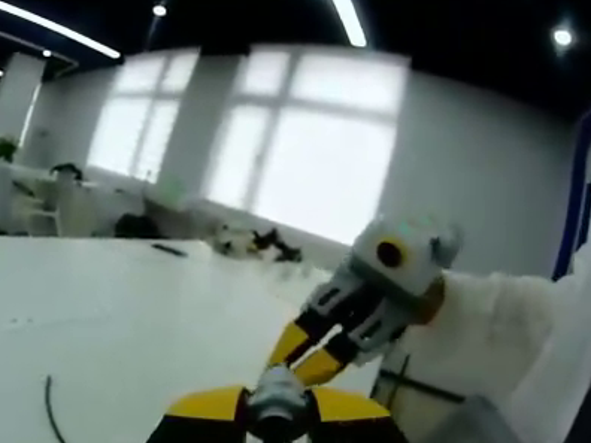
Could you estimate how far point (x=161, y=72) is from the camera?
It's 311.4 cm away.
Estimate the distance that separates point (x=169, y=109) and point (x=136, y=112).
Looks like 51.9 cm.
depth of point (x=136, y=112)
Depth: 317.8 cm.
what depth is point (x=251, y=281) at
Approximately 132.1 cm.
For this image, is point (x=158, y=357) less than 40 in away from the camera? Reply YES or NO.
YES
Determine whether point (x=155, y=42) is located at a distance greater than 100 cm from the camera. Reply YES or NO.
YES
